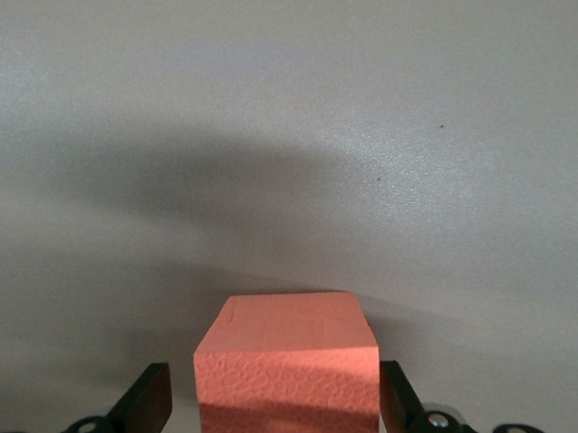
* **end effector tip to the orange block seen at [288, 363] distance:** 50 millimeters
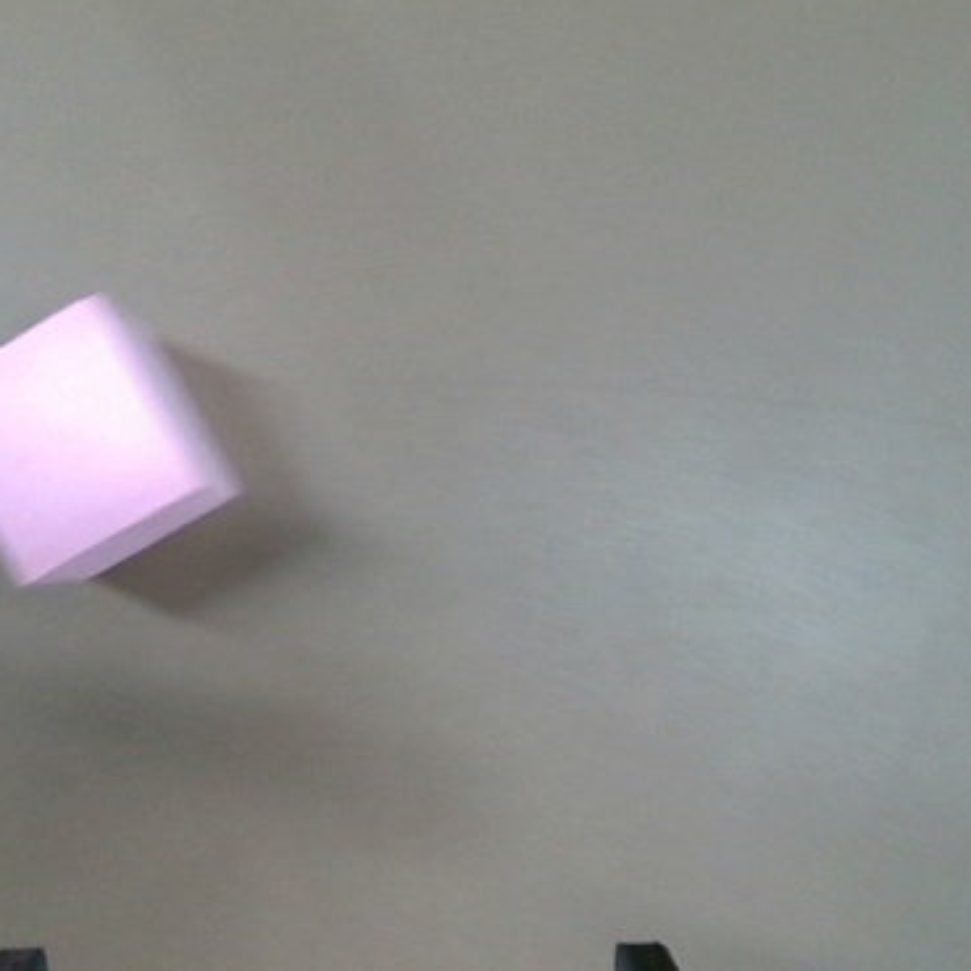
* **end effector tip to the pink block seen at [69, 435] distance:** 181 millimeters
